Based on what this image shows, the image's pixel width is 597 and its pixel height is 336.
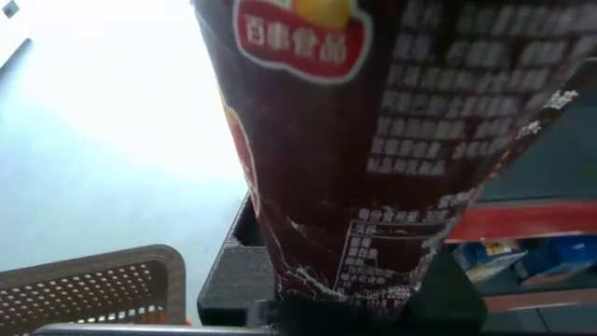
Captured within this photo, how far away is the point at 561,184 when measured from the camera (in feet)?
1.09

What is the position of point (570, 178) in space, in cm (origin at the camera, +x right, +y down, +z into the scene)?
(30.4, 0.7, 33.9)

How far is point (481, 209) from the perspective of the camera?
1.017 feet

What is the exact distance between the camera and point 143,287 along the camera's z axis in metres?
0.34

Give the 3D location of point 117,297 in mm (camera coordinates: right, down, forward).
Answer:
(-207, 142, 343)

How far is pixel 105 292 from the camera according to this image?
33.6 centimetres

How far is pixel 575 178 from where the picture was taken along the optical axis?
339 millimetres

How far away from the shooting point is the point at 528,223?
0.32m

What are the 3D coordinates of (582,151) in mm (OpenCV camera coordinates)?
(345, -25, 368)

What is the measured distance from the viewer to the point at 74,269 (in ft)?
1.03

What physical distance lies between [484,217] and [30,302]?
0.48m

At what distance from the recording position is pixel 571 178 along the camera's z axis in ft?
1.11

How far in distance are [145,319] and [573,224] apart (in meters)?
0.49

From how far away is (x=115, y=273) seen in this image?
32.1cm
